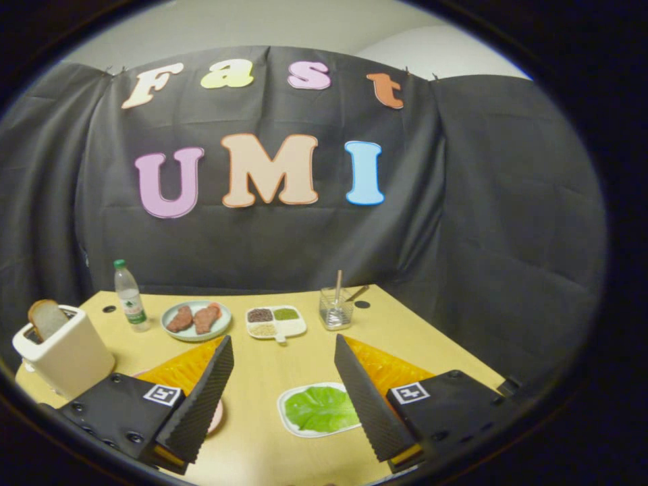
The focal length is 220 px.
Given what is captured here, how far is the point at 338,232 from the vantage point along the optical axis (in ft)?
2.914

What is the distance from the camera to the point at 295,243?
85.1cm

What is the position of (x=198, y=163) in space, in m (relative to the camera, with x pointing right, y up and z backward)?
(-0.444, 0.346, -0.668)

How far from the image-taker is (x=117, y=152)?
52.1cm

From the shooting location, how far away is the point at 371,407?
0.069 meters

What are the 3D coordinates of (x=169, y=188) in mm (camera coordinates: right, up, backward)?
(-565, 244, -654)

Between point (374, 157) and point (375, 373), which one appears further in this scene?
point (374, 157)

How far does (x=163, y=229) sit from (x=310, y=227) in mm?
582

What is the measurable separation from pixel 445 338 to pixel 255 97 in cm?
115.8

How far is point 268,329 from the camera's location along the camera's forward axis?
534 millimetres

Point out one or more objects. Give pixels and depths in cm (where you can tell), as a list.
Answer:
- white tray (286, 414): 26.7 cm
- white toaster (65, 355)
- pink plate (217, 418)
- leafy greens (321, 408): 28.9 cm
- wooden table (292, 357): 44.8 cm
- water bottle (131, 295)

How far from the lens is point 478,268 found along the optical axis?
79.9 cm

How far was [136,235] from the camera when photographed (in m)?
0.638

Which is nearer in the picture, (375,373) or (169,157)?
(375,373)

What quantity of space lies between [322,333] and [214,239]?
0.545 metres

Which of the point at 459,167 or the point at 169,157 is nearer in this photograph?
the point at 169,157

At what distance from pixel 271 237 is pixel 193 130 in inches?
22.87

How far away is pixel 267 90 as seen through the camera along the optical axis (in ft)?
2.194
